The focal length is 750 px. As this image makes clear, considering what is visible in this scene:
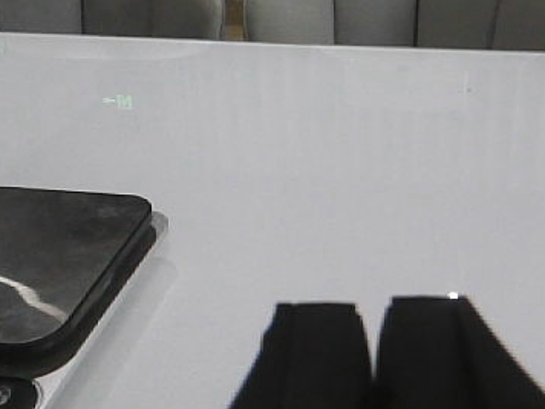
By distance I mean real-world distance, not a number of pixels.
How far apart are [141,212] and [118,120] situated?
9.80 inches

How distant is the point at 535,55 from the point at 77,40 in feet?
1.732

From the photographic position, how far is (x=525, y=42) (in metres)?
0.986

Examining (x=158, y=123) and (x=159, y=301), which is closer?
(x=159, y=301)

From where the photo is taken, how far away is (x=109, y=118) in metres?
0.694

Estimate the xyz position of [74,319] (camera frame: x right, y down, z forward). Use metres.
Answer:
(-0.094, 0.054, 0.379)

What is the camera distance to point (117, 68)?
81.7 cm

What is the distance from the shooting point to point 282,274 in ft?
1.521

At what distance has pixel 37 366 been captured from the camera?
367 mm

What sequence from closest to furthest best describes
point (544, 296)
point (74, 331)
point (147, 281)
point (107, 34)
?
point (74, 331) < point (544, 296) < point (147, 281) < point (107, 34)

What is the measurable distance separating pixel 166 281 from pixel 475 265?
0.619 feet

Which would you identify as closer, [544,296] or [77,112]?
[544,296]

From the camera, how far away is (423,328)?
0.110m

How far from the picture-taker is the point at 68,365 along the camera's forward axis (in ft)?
1.217

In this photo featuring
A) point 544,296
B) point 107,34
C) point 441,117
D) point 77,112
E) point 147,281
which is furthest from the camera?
point 107,34

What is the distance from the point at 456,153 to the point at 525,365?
251mm

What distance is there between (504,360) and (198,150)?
53.9 centimetres

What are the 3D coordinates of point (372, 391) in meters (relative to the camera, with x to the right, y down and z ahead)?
(0.013, 0.024, 0.099)

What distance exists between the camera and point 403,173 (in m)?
0.572

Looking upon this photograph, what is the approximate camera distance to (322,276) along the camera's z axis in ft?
1.514

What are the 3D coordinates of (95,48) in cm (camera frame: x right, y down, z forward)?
(-20.0, -17.9, 87.9)

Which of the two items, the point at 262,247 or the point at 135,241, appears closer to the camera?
the point at 135,241

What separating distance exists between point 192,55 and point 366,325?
506mm
